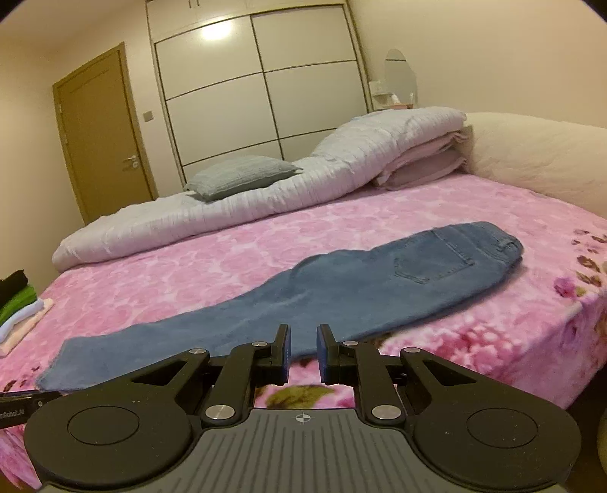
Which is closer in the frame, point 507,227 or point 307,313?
point 307,313

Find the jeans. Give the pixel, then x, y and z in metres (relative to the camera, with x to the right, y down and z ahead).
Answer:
(342, 296), at (0.062, 0.057, 0.420)

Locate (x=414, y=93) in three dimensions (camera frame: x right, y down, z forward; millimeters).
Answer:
(705, -1022, 1419)

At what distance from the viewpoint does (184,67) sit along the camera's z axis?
1.694 m

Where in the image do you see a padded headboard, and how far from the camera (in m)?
(531, 152), 0.629 m

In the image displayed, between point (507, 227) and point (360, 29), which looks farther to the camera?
point (360, 29)

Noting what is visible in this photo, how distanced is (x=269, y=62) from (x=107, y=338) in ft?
7.221

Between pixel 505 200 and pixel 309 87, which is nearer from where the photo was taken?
pixel 505 200

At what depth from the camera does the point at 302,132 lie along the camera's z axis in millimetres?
2132

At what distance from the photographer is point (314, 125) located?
2122 millimetres

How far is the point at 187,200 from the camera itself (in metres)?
1.058

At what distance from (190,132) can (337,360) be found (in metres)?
2.319

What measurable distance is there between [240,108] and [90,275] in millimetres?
1692

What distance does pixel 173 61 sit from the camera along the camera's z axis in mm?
1649

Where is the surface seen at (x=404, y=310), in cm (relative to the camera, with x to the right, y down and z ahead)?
(14.0, 7.0, 35.8)

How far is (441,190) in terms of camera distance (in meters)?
0.858

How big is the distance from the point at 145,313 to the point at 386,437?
2.065 ft

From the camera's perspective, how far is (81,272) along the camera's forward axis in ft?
2.948

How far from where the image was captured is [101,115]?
1681 mm
